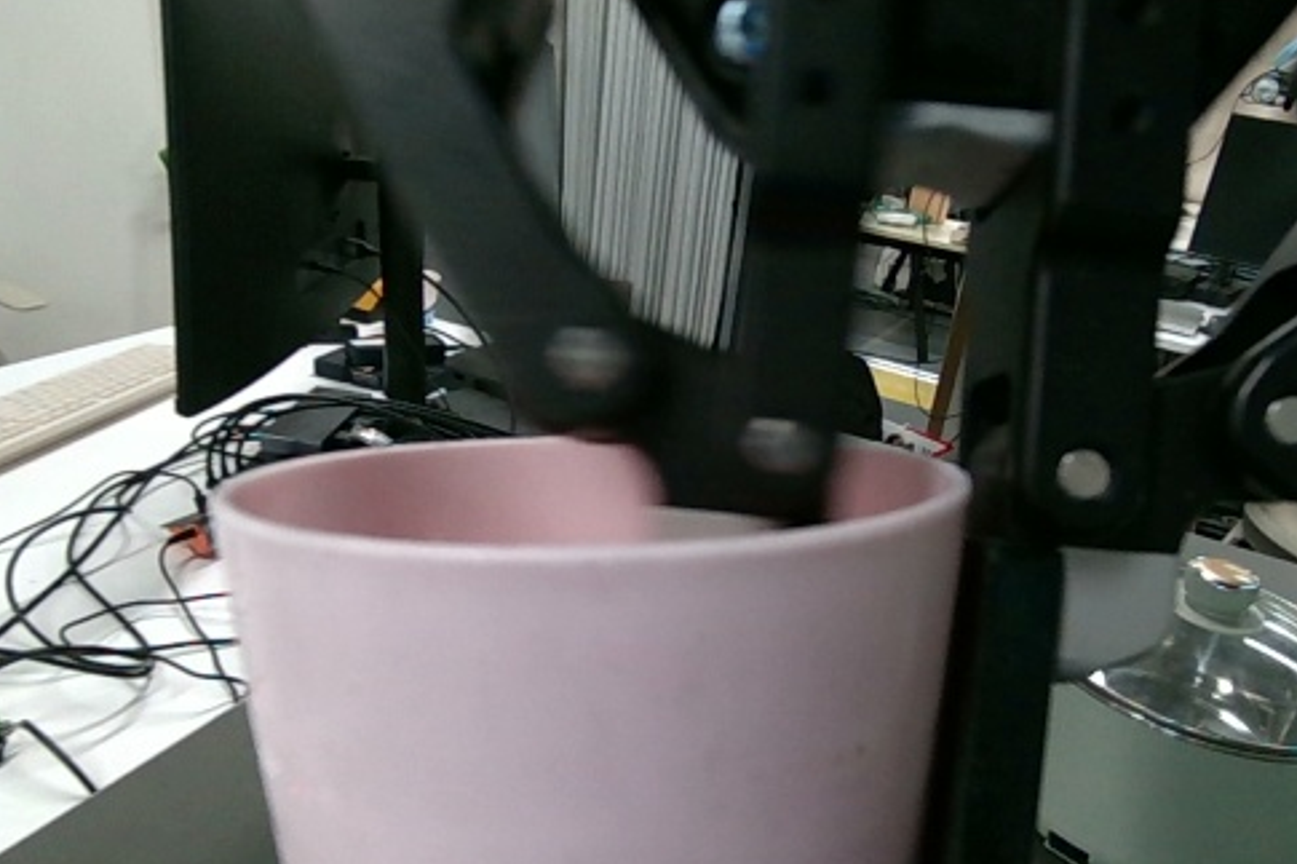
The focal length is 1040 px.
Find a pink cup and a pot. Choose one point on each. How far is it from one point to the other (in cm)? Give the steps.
Pink cup: at (592, 766), depth: about 7.8 cm
Pot: at (1204, 771), depth: about 60.3 cm
Offset across the image: about 32.4 cm
Depth offset = 60.3 - 7.8 = 52.5 cm
Straight-line distance = sqrt(offset across the image^2 + depth offset^2) = sqrt(32.4^2 + 52.5^2) = 61.7 cm
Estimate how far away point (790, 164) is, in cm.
10.2
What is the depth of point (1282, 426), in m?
0.113
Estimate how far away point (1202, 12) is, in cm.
10.4
